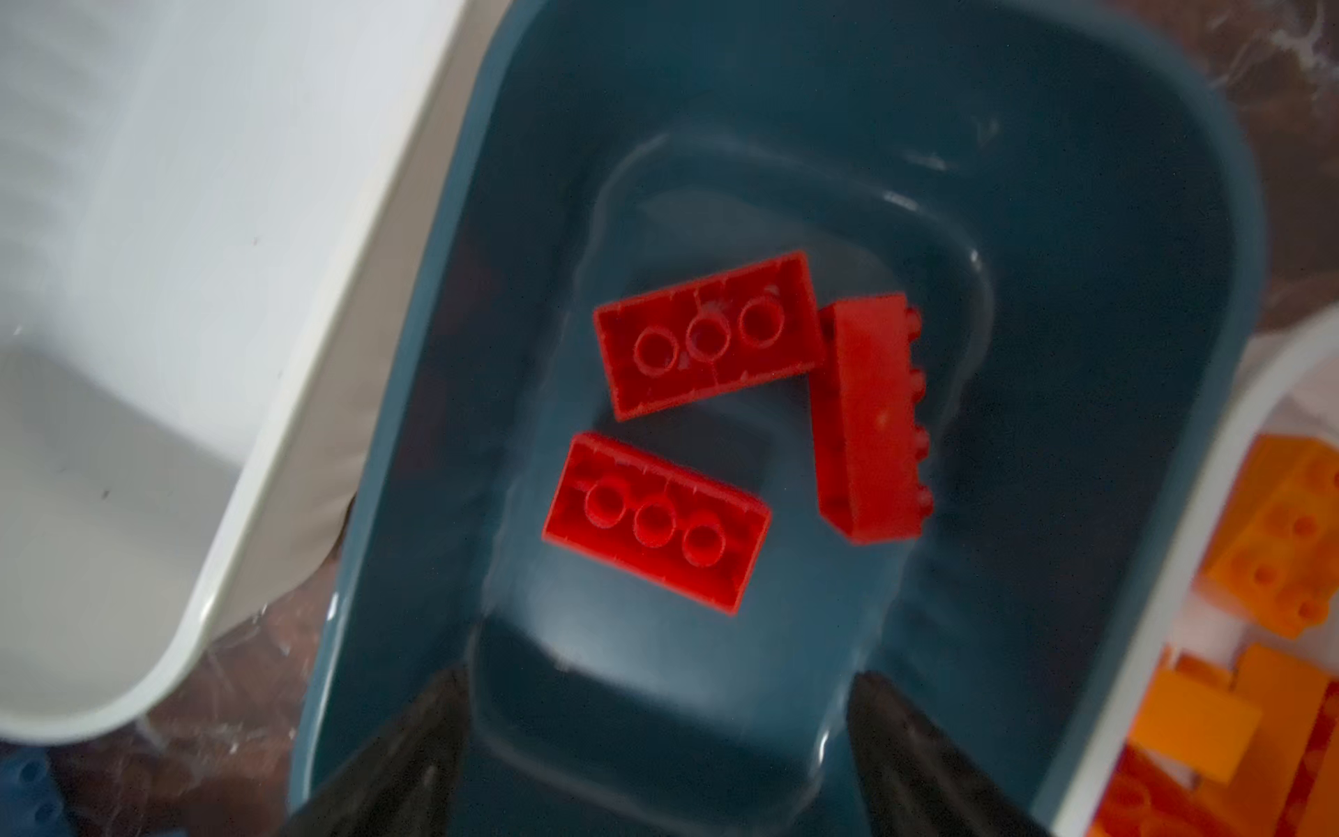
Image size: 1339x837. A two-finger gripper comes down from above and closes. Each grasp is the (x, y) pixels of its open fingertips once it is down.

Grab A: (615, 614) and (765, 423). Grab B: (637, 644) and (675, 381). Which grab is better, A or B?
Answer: A

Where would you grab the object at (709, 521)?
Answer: [[581, 581], [742, 431]]

